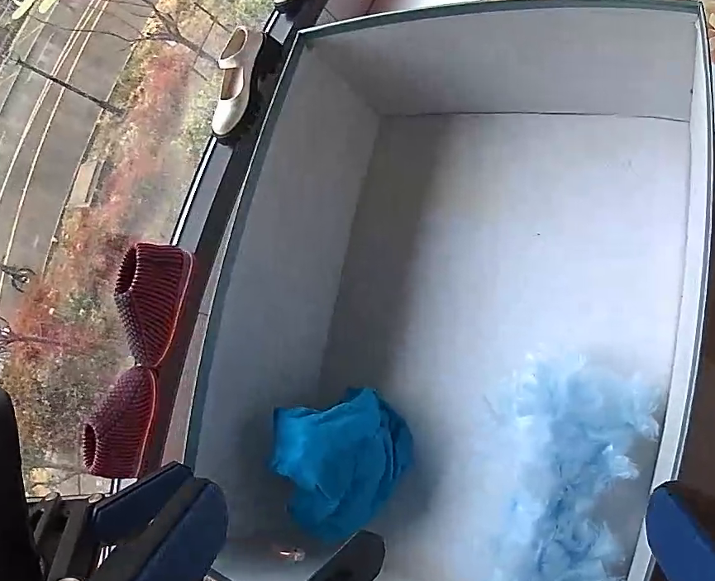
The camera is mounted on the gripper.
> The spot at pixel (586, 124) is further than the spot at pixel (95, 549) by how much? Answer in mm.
About 105mm.
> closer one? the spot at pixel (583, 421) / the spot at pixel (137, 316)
The spot at pixel (583, 421) sits closer.
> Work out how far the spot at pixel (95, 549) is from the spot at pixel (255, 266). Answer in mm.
It's about 153mm.
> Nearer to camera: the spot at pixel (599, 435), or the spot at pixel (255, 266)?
the spot at pixel (599, 435)
